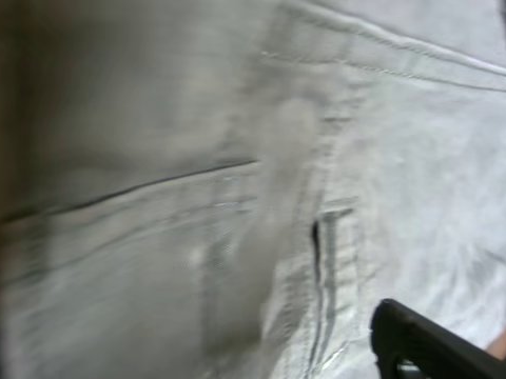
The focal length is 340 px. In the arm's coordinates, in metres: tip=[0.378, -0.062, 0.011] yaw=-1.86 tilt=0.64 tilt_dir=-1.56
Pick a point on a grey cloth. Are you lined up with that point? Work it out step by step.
Grey cloth: at (276, 161)
Going straight down, the gripper lands at: (181, 276)
Offset right in the image ≈ 0.041 m
Offset up in the image ≈ 0.034 m
Image right, in the arm's axes = (cos(yaw), sin(yaw)) = (cos(-1.86), sin(-1.86)) = (-0.285, -0.958)
Image up, in the arm's axes = (-sin(yaw), cos(yaw)) = (0.958, -0.285)
Move = offset right × image right + offset up × image up = 0.041 × (-0.285, -0.958) + 0.034 × (0.958, -0.285) = (0.021, -0.049) m
Target = tip + move = (0.378, -0.062) + (0.021, -0.049) = (0.399, -0.111) m
Distance to move = √(0.021² + (-0.049)²) = 0.053 m
Lined up (within 0.02 m)? 0.053 ≥ 0.02, so no
